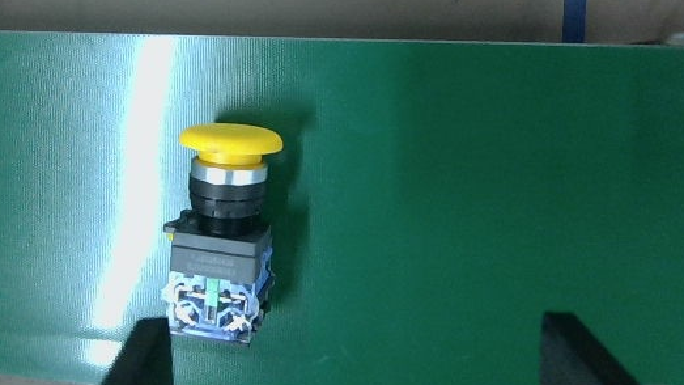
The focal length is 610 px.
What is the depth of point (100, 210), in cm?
26.0
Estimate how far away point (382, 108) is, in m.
0.240
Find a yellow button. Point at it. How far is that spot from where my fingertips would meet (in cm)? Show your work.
Where the fingertips would meet: at (352, 329), depth ≈ 16.0 cm
Yellow button: at (221, 143), depth ≈ 22.3 cm
Forward = object depth - fingertip depth = 22.3 - 16.0 = 6.3 cm
Right of the fingertips ≈ -4.3 cm
Down from the fingertips ≈ -4.5 cm
Straight-line distance = √(forward² + right² + down²) = √(6.3² + (-4.3)² + (-4.5)²) = 8.9 cm
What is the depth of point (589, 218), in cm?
23.0
